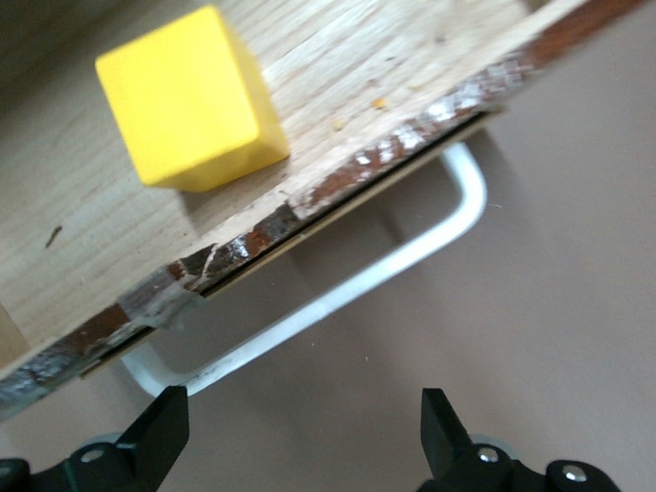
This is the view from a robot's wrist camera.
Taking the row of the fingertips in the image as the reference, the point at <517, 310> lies above it.
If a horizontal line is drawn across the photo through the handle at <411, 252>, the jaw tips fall below it.
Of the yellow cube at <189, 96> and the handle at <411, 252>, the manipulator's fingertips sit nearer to the handle.
